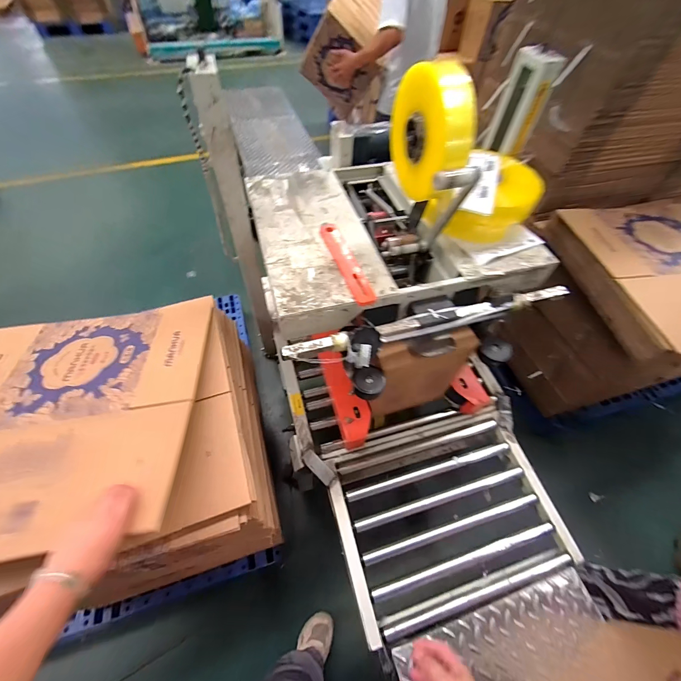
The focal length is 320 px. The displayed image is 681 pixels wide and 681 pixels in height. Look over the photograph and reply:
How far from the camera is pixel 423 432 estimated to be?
3.260 feet

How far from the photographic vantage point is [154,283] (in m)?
2.082

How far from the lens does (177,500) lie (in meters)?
0.655

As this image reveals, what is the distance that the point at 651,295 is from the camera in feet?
2.993

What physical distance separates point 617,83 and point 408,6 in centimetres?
101.6

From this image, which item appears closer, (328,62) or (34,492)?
(34,492)

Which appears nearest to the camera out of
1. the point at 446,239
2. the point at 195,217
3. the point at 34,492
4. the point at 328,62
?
the point at 34,492

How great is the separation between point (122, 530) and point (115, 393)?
0.336 m

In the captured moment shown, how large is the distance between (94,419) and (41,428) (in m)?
0.100

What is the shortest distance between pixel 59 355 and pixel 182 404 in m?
0.406

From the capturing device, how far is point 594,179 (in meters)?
1.340

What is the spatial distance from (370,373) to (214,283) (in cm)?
163.7

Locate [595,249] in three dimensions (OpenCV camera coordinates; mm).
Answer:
(831, -297, 1046)

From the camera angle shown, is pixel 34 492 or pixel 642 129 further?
pixel 642 129

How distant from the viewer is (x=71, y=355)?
0.809 meters

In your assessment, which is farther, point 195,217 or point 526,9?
point 195,217

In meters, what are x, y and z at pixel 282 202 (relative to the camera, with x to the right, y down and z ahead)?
(-0.159, -0.376, 0.878)

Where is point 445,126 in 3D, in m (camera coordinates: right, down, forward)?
(0.172, -0.352, 0.530)

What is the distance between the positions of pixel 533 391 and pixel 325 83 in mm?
2002

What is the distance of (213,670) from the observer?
3.529 ft

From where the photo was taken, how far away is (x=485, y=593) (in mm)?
780

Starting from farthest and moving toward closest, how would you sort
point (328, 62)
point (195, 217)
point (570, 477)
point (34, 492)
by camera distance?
point (195, 217), point (328, 62), point (570, 477), point (34, 492)

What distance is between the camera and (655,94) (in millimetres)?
1146
